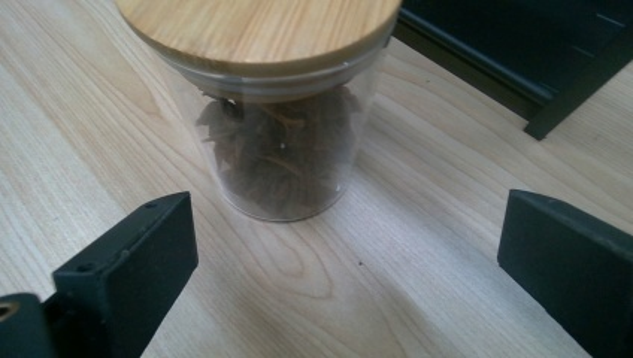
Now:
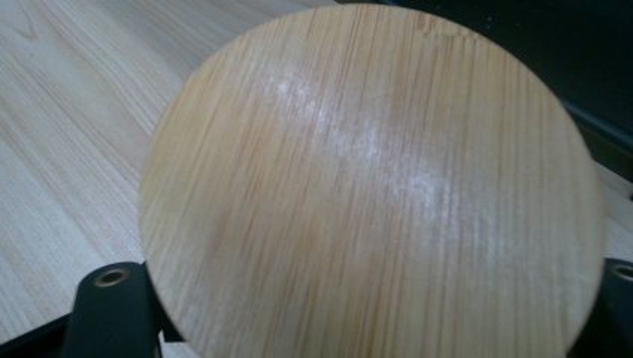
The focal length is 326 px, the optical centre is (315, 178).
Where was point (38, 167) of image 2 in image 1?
[24, 80]
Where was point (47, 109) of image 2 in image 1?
[38, 37]
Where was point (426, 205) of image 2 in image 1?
out of view
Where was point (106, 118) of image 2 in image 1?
[92, 48]
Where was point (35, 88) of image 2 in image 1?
[28, 21]
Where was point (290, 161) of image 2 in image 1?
out of view
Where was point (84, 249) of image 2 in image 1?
[59, 143]
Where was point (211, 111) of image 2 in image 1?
out of view
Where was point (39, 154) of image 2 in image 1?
[26, 70]
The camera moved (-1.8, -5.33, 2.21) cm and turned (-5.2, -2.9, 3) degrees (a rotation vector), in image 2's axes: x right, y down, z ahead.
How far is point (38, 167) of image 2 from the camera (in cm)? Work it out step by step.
Match in image 1: (24, 80)
Lens distortion: small
With the camera's turn undone = (24, 80) rotated by (5.2, 2.9, -3) degrees = (39, 67)
Shift in y = 67 - 167 = -100 px
Pixels from centre = 67 - 178 = -111 px
Depth = (focal length * move down - pixels from centre * move ahead) / shift = (326 * (-5.33) - (-111) * 2.21) / (-100) = (-1737.58 - (-245.31)) / (-100) = -1492.27 / (-100) = 14.9 cm
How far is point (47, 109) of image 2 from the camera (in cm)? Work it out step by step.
Match in image 1: (38, 37)
Lens distortion: small
With the camera's turn undone = (38, 37) rotated by (5.2, 2.9, -3) degrees = (47, 22)
Shift in y = 22 - 109 = -87 px
Pixels from centre = 22 - 178 = -156 px
Depth = (focal length * move down - pixels from centre * move ahead) / shift = (326 * (-5.33) - (-156) * 2.21) / (-87) = (-1737.58 - (-344.76)) / (-87) = -1392.82 / (-87) = 16.0 cm
